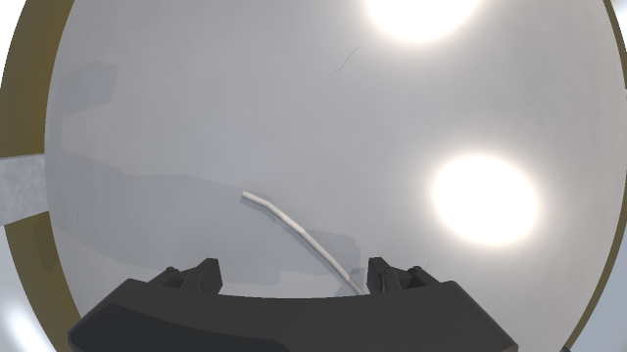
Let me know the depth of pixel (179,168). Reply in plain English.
It's 130 mm away.
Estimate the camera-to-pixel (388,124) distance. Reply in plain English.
That's 126 mm.
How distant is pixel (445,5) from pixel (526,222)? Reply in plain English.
Around 182 mm, point to point.
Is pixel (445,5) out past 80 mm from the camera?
Yep
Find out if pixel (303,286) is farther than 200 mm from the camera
Nope
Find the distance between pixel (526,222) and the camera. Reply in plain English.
About 134 mm from the camera.
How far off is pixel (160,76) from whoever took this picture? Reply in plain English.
Roughly 122 mm from the viewpoint.
